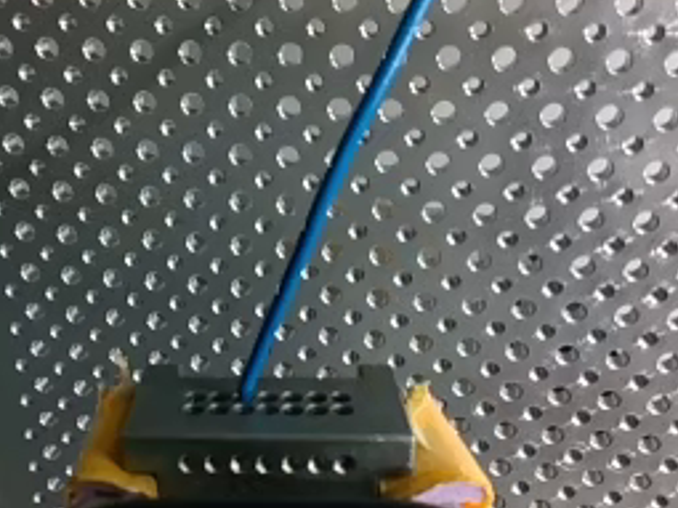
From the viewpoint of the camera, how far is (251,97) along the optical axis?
322 millimetres

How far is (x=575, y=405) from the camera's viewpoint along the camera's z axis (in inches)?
14.09

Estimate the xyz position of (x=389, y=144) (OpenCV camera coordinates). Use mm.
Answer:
(20, -43, 324)

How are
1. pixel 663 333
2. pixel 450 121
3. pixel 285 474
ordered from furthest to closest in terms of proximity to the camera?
pixel 663 333 > pixel 450 121 > pixel 285 474

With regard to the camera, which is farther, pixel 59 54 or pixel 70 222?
pixel 70 222

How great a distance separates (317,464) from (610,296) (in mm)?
246

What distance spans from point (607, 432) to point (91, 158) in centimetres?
25.3

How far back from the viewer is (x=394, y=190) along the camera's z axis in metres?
0.330

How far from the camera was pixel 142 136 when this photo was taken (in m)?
0.331

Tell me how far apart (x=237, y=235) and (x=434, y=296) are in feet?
0.289

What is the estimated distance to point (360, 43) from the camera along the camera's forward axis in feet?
1.022

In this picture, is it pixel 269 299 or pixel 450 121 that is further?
pixel 269 299

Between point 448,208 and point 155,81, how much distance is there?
0.129 meters

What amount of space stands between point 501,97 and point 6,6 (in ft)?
0.650

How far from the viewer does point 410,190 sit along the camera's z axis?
333 millimetres

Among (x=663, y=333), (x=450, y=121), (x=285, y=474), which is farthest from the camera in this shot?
(x=663, y=333)

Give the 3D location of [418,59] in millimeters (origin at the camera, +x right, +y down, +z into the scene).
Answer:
(30, -73, 312)

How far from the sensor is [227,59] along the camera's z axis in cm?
31.8

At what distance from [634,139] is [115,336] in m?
0.235

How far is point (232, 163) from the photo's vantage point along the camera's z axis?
0.332 metres

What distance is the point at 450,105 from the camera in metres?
0.320

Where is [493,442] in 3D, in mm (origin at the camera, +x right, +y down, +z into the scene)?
(70, 86, 368)

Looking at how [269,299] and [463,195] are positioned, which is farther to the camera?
[269,299]
